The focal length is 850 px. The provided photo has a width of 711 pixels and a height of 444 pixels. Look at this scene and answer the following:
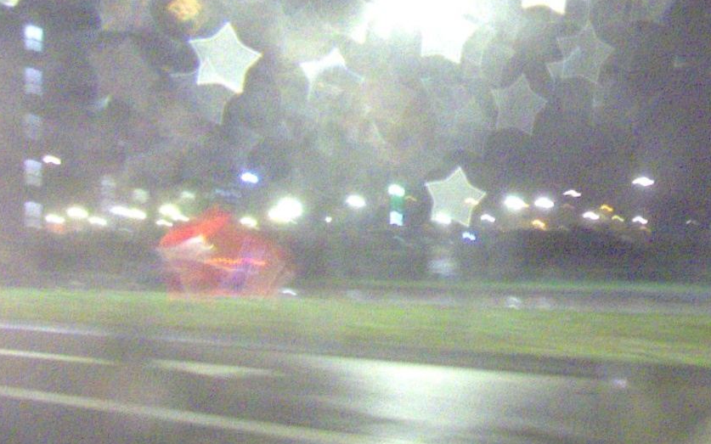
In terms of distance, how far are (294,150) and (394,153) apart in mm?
5943

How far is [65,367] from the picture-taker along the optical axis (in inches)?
424

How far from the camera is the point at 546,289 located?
88.1 feet

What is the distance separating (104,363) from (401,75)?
2250 cm

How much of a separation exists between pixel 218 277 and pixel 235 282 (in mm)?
633

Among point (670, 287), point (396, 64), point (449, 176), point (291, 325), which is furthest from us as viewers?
point (396, 64)

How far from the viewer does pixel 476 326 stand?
39.1 feet

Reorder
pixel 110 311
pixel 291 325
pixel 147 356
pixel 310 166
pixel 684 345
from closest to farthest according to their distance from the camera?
pixel 684 345 → pixel 147 356 → pixel 291 325 → pixel 110 311 → pixel 310 166

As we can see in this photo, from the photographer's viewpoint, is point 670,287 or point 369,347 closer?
point 369,347

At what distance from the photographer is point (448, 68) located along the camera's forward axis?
92.5ft

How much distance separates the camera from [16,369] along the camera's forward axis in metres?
10.4

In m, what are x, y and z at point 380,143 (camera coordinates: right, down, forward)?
(0.99, -2.78, 31.00)

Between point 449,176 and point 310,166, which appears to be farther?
point 310,166

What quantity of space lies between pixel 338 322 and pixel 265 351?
270 centimetres

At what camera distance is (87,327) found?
1355 cm

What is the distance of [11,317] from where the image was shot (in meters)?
15.8

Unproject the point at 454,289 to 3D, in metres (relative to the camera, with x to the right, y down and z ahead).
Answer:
(3.27, 2.12, 27.51)

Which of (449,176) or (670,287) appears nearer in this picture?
(670,287)

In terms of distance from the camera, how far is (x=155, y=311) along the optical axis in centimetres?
1645

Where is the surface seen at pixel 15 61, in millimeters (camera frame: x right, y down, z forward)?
(-30996, -14625, 86379)

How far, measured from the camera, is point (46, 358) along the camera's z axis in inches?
450

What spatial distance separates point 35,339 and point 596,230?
5972 centimetres

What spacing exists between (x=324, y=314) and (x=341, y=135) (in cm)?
1854
